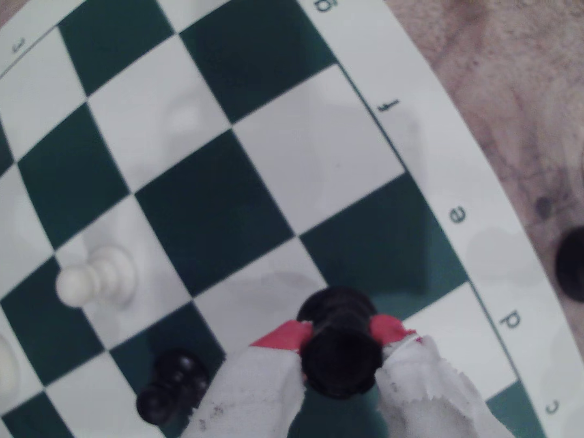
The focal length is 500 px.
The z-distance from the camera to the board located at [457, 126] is 14.0 centimetres.
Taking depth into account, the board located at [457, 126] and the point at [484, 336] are 6.4 centimetres apart.
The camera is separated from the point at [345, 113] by 14.3 centimetres.
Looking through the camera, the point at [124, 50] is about 14.9 centimetres away.
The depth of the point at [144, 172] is 14.8 centimetres.
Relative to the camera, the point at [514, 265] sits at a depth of 13.9 centimetres.
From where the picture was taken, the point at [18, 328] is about 15.4 centimetres away.
